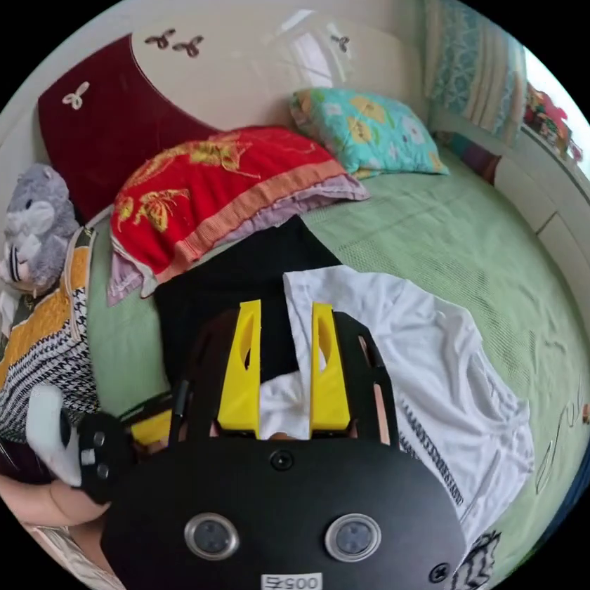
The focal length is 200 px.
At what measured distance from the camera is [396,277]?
0.961ft

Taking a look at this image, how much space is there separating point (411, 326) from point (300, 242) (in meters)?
0.212

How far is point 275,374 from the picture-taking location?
0.216 meters

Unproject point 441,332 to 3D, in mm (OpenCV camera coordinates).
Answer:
(215, 51, 238)

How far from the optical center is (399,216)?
0.389 meters

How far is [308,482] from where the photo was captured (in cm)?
3.6

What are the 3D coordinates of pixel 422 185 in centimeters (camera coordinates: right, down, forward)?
(38.6, -33.9, 47.5)

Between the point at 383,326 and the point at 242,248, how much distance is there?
0.236 meters

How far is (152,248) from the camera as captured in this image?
0.296 m

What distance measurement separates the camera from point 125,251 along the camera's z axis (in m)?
0.280

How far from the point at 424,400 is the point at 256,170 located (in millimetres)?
459

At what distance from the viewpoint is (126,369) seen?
0.228 metres

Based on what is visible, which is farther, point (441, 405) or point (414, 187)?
point (414, 187)

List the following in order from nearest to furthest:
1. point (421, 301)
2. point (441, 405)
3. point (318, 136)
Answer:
point (441, 405), point (421, 301), point (318, 136)

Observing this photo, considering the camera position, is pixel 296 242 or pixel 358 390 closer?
pixel 358 390

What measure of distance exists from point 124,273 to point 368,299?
0.425 metres

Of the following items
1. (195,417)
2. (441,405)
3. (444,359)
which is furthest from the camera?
(444,359)

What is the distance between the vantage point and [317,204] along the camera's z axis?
0.389 metres

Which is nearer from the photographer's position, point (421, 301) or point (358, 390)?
point (358, 390)

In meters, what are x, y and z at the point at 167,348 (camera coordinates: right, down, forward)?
(-0.183, 0.074, 0.238)

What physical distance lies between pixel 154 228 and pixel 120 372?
0.256m

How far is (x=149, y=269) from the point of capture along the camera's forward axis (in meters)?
0.309

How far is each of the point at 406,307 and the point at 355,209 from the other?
0.244 metres
